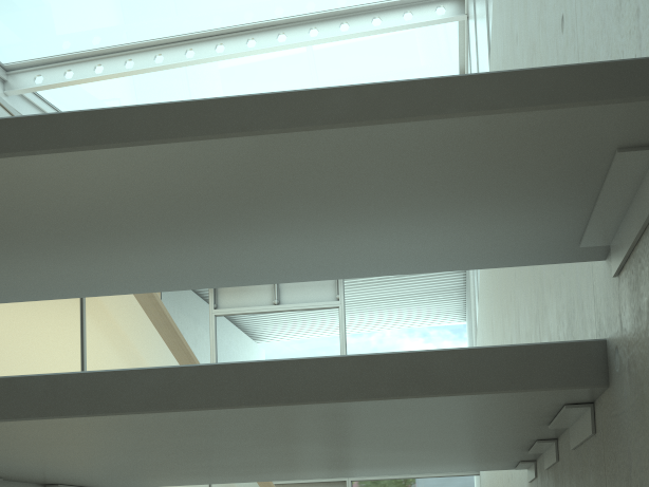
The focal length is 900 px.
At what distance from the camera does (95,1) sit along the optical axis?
28.3ft

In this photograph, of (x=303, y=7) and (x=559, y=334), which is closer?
(x=559, y=334)

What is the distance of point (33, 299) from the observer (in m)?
1.37

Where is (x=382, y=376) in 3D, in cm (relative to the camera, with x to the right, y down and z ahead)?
(8, 19, 130)

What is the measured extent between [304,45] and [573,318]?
308 inches

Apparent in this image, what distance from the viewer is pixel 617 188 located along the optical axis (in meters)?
1.00

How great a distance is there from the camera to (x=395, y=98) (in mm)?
856

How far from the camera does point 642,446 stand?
102 centimetres

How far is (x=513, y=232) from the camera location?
45.1 inches

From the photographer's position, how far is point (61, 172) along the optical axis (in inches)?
36.9

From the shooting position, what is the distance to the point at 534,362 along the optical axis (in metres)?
1.27

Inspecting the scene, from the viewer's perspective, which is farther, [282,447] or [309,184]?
[282,447]

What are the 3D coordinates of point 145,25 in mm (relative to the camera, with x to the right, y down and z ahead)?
(-1630, -1918, 9047)

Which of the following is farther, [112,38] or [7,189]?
[112,38]

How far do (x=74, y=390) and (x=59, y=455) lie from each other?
0.61 metres

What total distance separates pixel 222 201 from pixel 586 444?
0.82 m

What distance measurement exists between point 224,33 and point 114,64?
3.65 ft

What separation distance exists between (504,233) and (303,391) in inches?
14.9

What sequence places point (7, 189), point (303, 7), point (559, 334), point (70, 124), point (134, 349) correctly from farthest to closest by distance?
point (303, 7) → point (134, 349) → point (559, 334) → point (7, 189) → point (70, 124)

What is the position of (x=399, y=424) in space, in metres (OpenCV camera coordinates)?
(0.13, 0.32, 1.57)

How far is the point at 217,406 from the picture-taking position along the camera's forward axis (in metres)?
1.32

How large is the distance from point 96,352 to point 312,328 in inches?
405

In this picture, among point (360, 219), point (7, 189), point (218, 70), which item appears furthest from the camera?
point (218, 70)
